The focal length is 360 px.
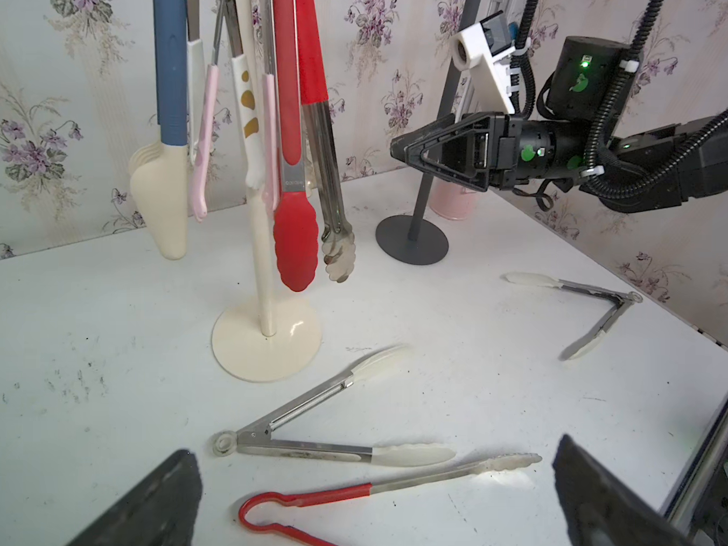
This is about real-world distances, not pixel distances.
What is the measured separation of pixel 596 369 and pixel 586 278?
0.674 feet

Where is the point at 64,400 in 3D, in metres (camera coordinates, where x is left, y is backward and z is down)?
(0.314, -0.400, 0.125)

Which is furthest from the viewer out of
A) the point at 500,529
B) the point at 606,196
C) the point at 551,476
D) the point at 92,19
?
the point at 92,19

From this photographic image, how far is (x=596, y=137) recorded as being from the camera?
0.31 meters

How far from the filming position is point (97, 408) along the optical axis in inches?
15.67

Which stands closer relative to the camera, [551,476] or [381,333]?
[551,476]

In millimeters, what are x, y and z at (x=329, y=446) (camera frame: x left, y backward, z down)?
(35, -389, 171)

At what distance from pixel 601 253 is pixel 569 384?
428 millimetres

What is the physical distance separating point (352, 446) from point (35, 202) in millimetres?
538

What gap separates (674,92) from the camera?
0.61 m

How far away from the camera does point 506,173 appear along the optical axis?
0.31 meters

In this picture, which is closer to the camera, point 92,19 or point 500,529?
point 500,529

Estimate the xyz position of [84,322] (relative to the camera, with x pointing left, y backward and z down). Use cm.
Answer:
(34.7, -46.9, 5.7)

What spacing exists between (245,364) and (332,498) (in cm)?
17.7

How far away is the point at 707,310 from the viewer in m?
0.66

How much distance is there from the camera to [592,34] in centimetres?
68.2

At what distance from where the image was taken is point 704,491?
41.2cm

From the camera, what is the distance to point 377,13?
2.199 ft

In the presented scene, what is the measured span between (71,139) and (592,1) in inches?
36.06

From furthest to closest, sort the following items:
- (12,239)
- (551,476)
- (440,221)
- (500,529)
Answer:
(440,221)
(12,239)
(551,476)
(500,529)

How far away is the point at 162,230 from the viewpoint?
30.8 cm

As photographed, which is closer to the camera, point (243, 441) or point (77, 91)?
point (243, 441)

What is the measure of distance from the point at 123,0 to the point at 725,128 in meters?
0.66
